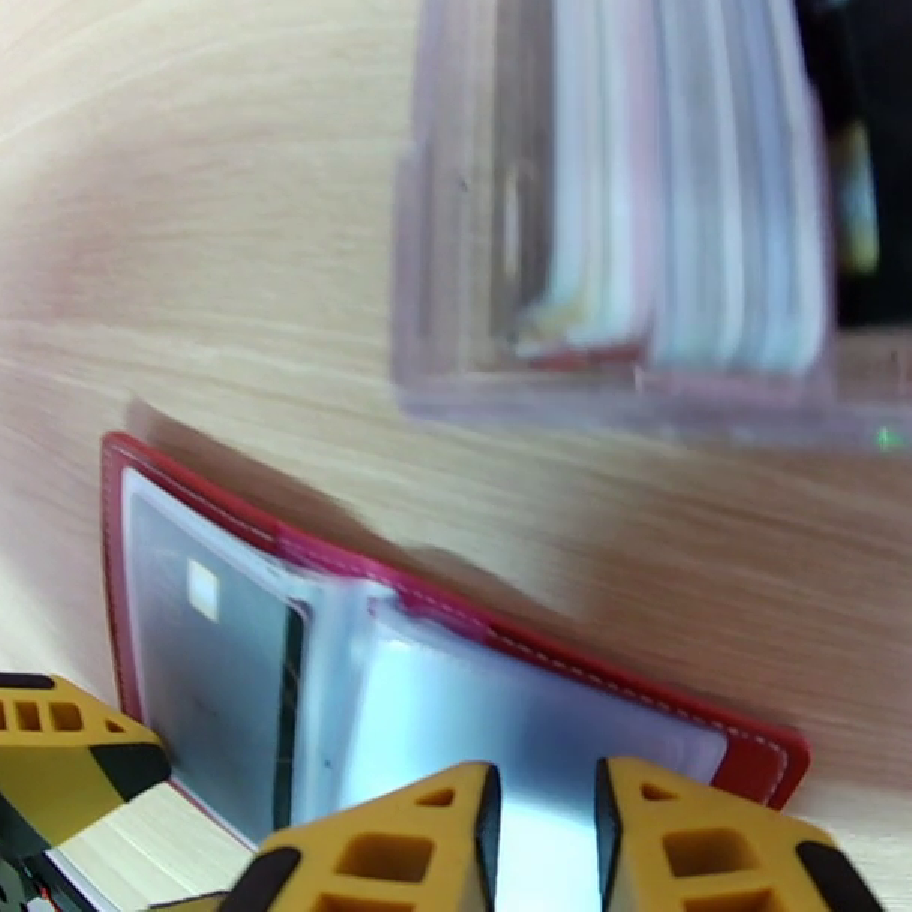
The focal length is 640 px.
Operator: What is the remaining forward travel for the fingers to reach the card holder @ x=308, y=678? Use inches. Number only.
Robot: 0.8
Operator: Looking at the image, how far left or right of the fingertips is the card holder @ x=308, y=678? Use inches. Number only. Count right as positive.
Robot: -1.8
